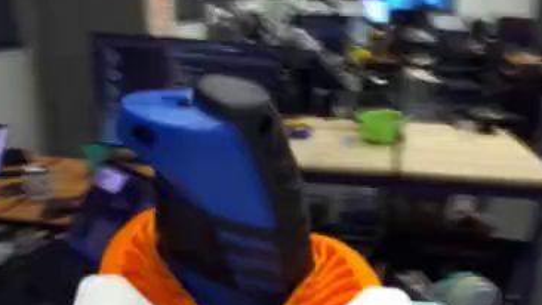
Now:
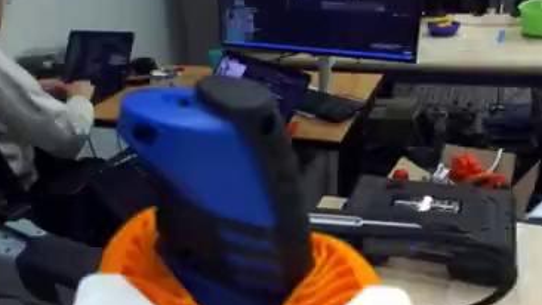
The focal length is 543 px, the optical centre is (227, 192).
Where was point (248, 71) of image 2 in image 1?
[124, 181]
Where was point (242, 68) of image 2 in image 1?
[118, 178]
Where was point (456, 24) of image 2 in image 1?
[310, 128]
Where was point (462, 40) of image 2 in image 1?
[316, 143]
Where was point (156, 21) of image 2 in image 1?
[24, 110]
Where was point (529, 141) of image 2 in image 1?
[375, 232]
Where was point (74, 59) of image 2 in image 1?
out of view
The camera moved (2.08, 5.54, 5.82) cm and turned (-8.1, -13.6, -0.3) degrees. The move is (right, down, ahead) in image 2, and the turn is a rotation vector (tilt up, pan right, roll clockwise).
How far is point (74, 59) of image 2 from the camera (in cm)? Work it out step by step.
In image 1: out of view, so can't triangulate
Estimated depth ≈ 195.9 cm
